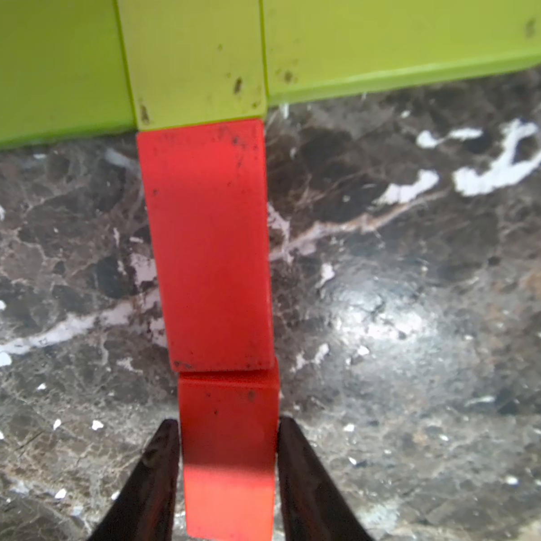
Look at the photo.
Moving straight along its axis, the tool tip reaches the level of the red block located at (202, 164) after 1.0 centimetres.
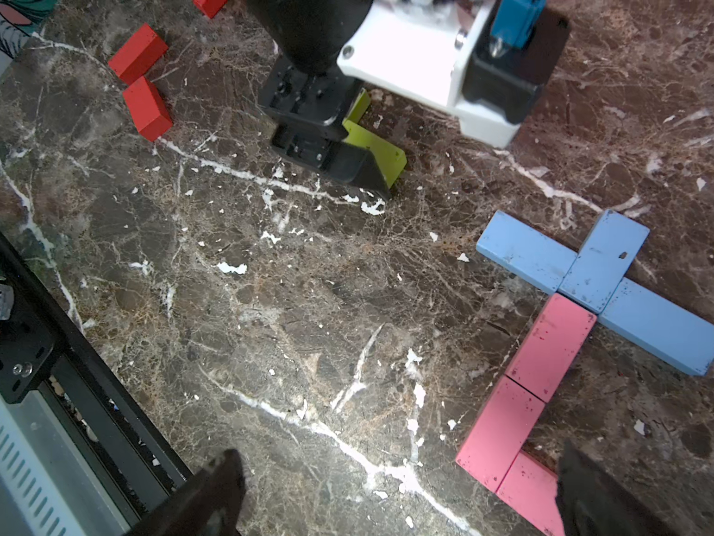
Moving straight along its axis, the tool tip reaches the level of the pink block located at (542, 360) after 9.6 centimetres.
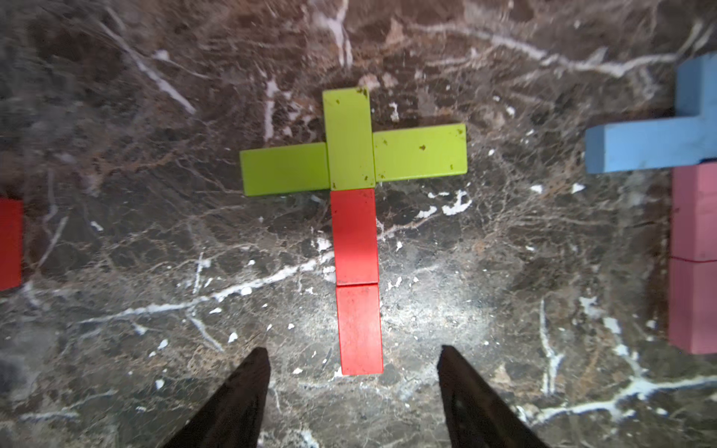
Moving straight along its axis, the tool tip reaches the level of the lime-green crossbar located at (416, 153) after 10.0 centimetres.
